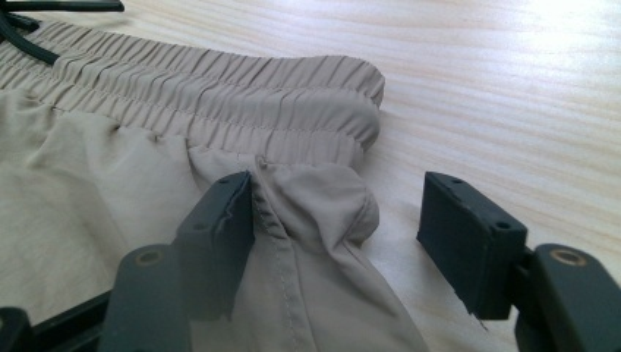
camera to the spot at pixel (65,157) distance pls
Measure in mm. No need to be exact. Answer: Approximately 140 millimetres
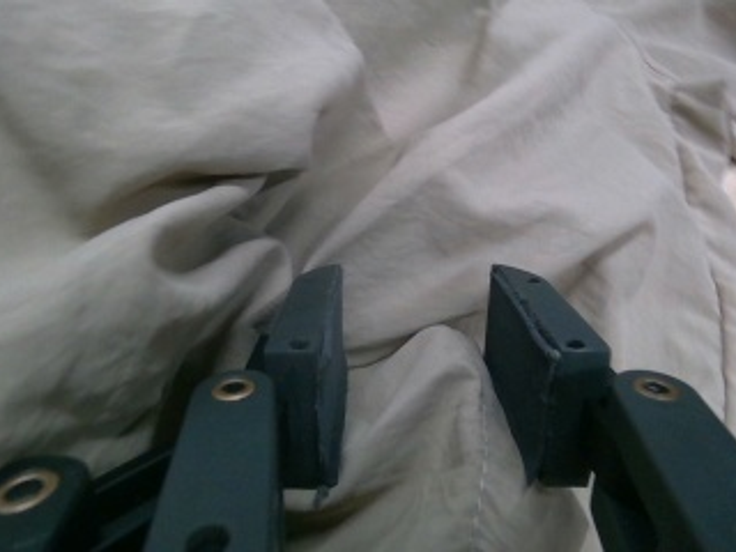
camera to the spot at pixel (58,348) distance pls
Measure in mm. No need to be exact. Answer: Approximately 62 millimetres
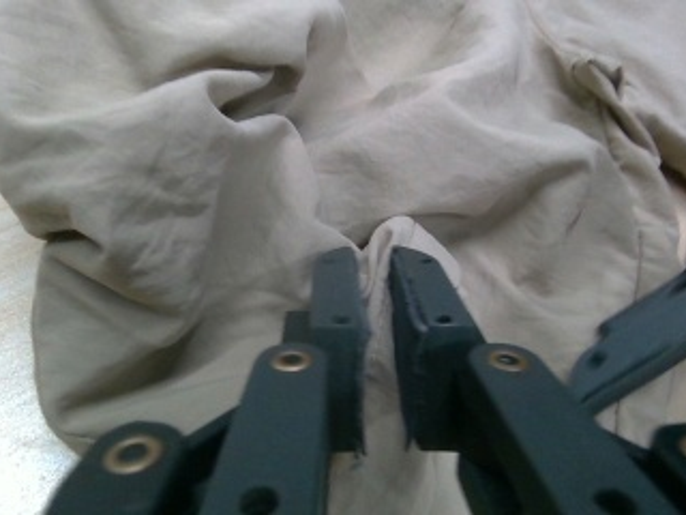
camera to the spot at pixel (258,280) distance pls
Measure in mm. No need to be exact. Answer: Approximately 97 millimetres
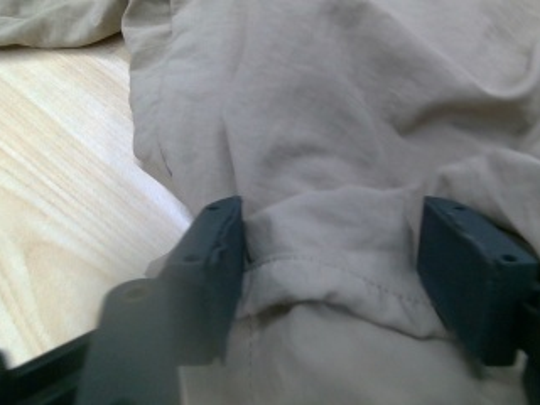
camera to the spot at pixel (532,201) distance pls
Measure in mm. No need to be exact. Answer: Approximately 92 millimetres
